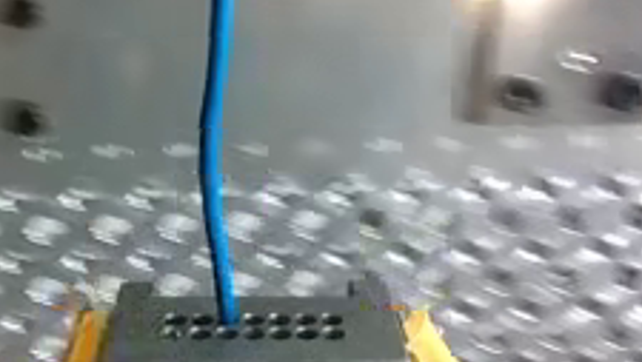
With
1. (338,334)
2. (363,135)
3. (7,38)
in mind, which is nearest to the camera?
(338,334)

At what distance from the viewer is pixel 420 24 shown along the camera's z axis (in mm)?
247

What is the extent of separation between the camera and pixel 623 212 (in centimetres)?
27.1

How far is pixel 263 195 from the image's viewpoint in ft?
0.837

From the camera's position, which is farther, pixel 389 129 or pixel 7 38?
pixel 389 129

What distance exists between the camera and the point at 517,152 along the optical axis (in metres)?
0.261

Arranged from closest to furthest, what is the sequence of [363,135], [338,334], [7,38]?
1. [338,334]
2. [7,38]
3. [363,135]

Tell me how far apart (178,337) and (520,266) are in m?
0.178

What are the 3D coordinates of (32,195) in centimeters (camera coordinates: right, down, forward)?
(-8.5, 0.4, 24.6)

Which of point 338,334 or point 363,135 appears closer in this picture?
point 338,334

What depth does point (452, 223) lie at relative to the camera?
26.5 cm

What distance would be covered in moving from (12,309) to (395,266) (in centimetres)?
11.9

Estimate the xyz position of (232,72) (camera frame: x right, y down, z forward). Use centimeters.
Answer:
(-2.5, -3.1, 24.4)

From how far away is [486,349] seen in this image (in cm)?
27.9

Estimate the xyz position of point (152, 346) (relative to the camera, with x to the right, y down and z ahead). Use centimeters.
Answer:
(-2.2, 2.2, 11.2)

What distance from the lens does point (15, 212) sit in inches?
9.72

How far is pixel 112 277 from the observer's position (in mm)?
256

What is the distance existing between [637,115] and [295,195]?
10.1 cm

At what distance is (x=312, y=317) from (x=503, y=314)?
0.555 ft

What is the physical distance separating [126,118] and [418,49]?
8.5 centimetres

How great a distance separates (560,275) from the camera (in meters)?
0.275

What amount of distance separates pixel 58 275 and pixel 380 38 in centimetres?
11.8

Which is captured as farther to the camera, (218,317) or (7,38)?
(7,38)
